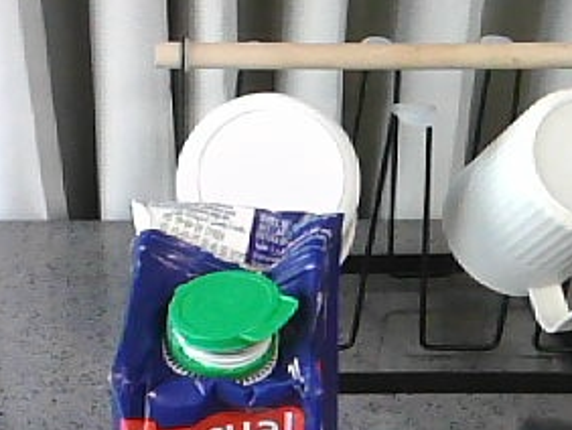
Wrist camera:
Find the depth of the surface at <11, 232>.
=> Its depth is about 67.8 centimetres.
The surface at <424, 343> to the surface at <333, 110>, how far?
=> Close to 16.3 centimetres.
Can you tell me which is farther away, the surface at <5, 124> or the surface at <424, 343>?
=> the surface at <5, 124>
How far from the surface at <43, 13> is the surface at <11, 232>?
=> My estimate is 15.2 centimetres.
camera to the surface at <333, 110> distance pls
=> About 63.2 centimetres.
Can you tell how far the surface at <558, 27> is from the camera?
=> It's about 68.7 centimetres away.
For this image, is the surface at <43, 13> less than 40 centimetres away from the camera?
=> No.
